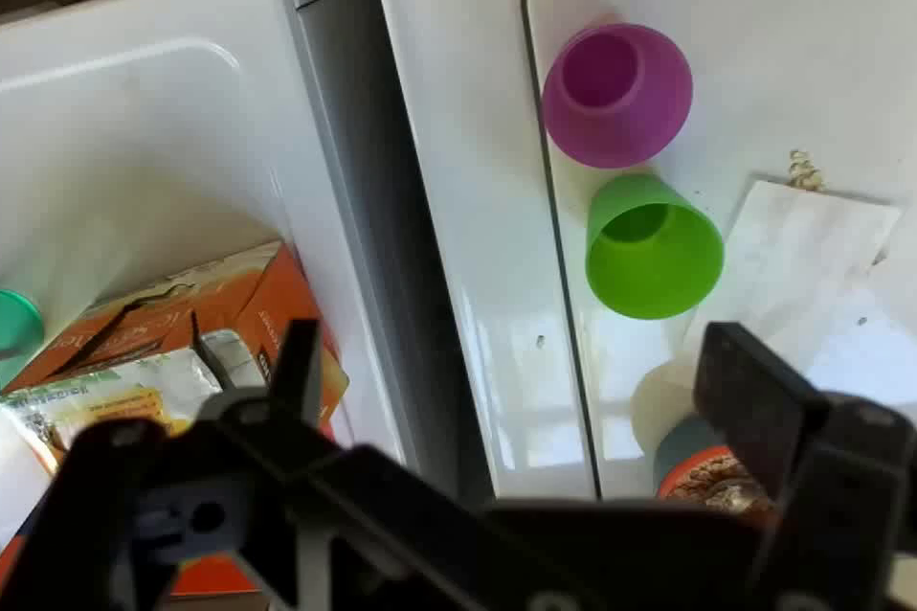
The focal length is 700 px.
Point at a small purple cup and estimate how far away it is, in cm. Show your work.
Pixel: (641, 128)
Edges: (541, 96), (692, 96)
Size in the image = 692 - 541 = 151 px
Physical size: about 8.7 cm
Distance from the camera = focal length * physical size / size in the image = 700 * 8.7 / 151 = 40.3 cm
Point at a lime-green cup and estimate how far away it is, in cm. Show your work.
Pixel: (654, 266)
Edges: (586, 246), (723, 246)
Size in the image = 723 - 586 = 137 px
Physical size: about 8.9 cm
Distance from the camera = focal length * physical size / size in the image = 700 * 8.9 / 137 = 45.5 cm
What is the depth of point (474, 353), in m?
0.546
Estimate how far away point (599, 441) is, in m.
0.568
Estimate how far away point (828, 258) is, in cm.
46.9
